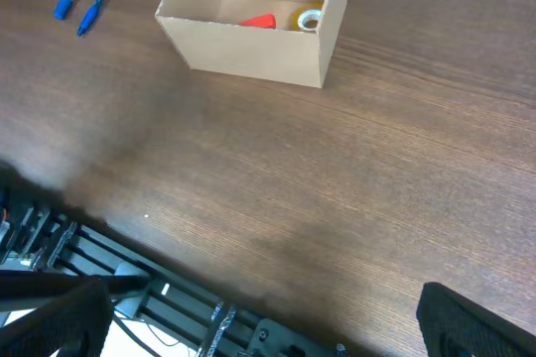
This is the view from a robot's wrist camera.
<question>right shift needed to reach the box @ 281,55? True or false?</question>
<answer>true</answer>
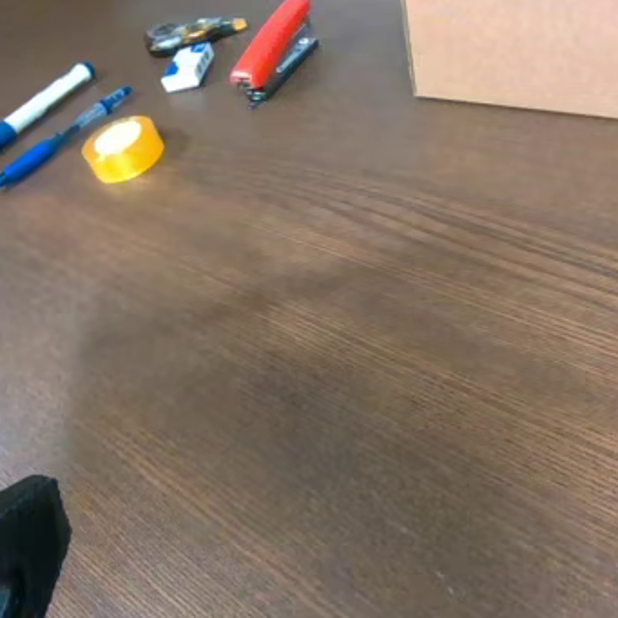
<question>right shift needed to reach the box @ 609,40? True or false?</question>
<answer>true</answer>
